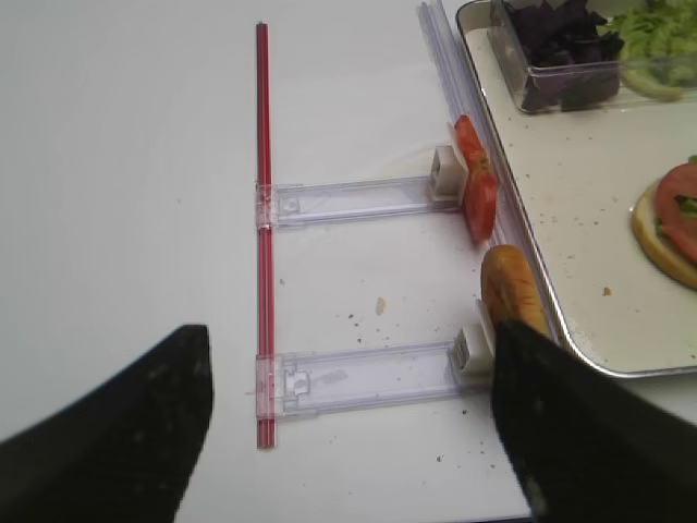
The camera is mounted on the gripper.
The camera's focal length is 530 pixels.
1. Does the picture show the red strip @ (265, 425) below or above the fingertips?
Below
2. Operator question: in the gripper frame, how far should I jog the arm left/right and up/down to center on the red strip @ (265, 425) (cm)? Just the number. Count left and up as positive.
[+5.0, -15.0]
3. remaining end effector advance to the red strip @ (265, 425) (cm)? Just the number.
15.2
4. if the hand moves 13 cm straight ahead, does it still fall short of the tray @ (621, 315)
Yes
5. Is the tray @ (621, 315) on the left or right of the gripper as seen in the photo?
right
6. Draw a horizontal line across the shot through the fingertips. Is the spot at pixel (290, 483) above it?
No
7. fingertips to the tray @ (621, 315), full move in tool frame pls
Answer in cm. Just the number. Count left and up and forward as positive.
[-17.8, -10.6, +20.3]
